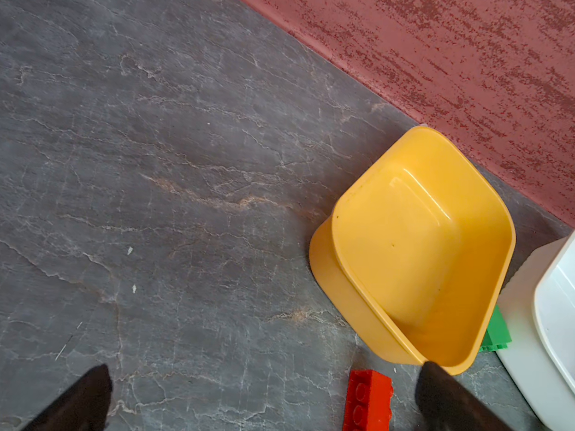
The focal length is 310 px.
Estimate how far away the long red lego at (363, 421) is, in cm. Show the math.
Physical size ≈ 3.5 cm
Endpoints: (344, 420), (388, 424)
Apparent size = sqrt((388 - 344)^2 + (424 - 420)^2) = 44 px
Distance from the camera = focal length * physical size / apparent size = 310 * 3.5 / 44 = 24.7 cm
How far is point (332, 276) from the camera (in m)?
0.269
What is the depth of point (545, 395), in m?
0.313
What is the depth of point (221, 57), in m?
0.383
